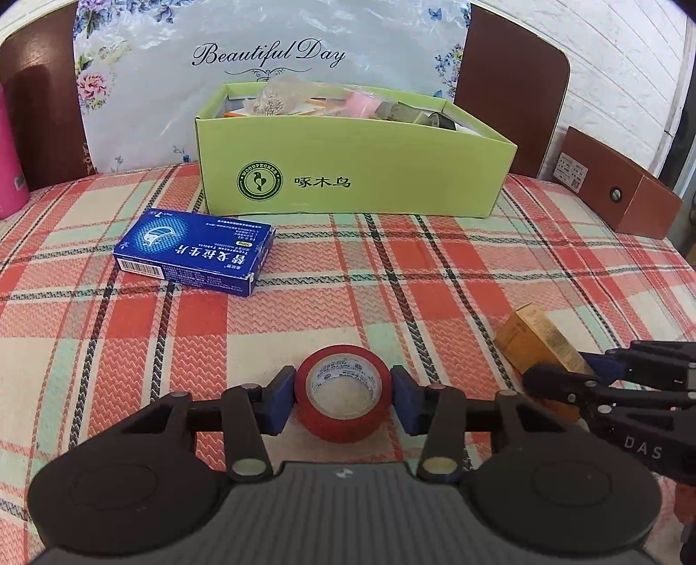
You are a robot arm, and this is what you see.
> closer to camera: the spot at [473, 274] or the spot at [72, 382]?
the spot at [72, 382]
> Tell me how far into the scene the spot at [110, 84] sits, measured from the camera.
24.2 centimeters
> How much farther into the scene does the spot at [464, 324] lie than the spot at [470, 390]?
3.6 centimeters
